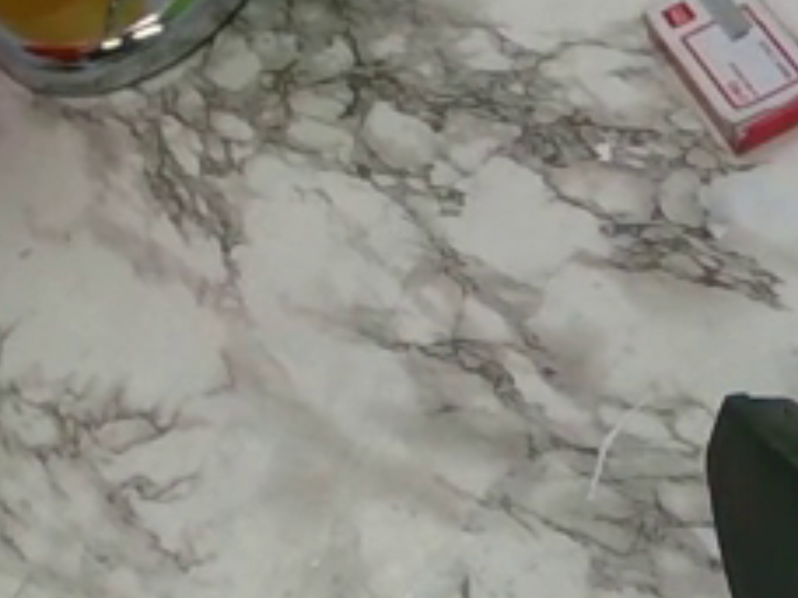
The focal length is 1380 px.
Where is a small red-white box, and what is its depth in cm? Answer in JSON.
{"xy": [747, 71], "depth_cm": 47.7}
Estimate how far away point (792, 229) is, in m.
0.455
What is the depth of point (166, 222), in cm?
55.4
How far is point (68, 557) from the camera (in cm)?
48.2
